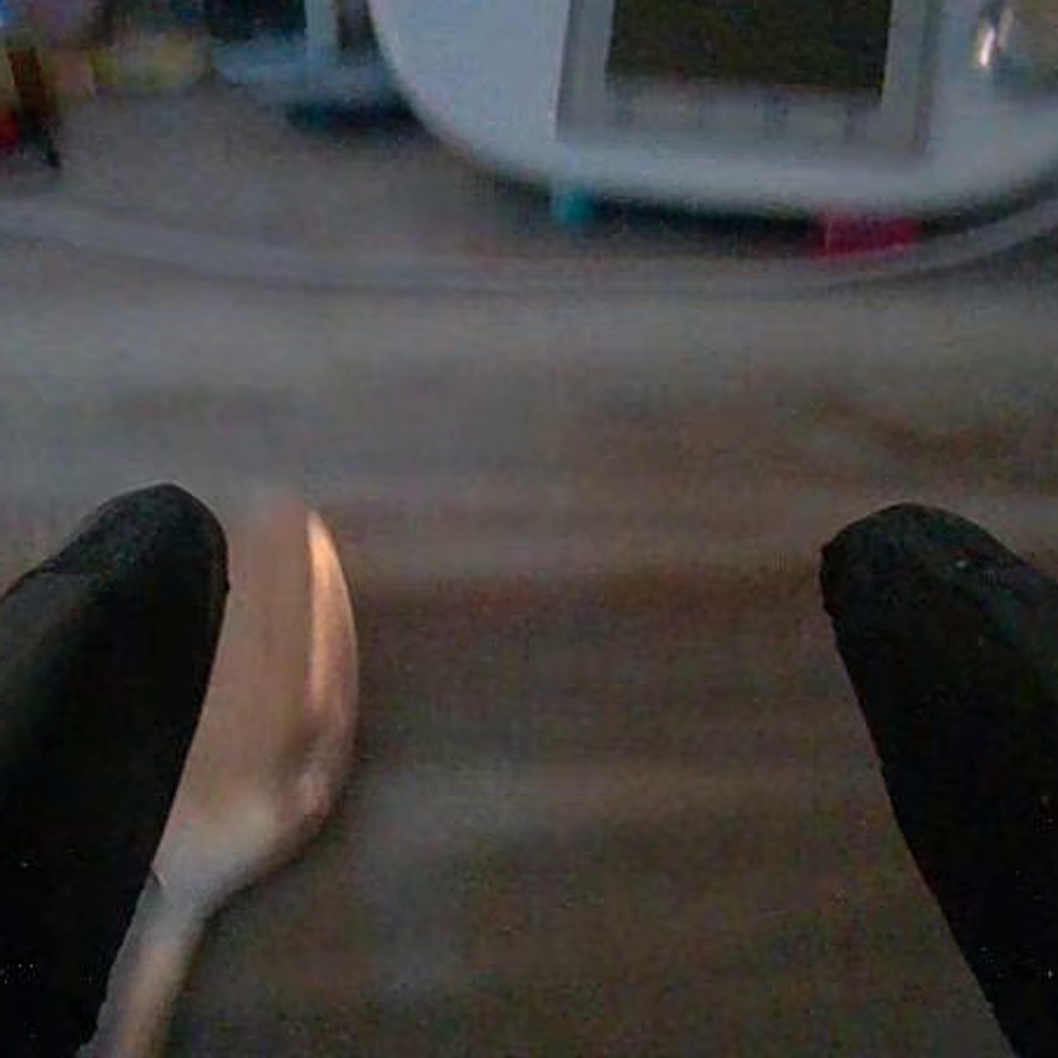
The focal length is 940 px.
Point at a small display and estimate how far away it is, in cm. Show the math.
Position in the image: (785, 22)
Endpoints: (614, 10), (888, 28)
Size in pixels = sqrt((888 - 614)^2 + (28 - 10)^2) = 275 px
Physical size ≈ 8.3 cm
Distance from the camera = focal length * physical size / size in pixels = 940 * 8.3 / 275 = 28.4 cm
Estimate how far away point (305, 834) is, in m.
0.145
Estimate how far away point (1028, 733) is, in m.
0.068
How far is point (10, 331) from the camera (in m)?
0.262
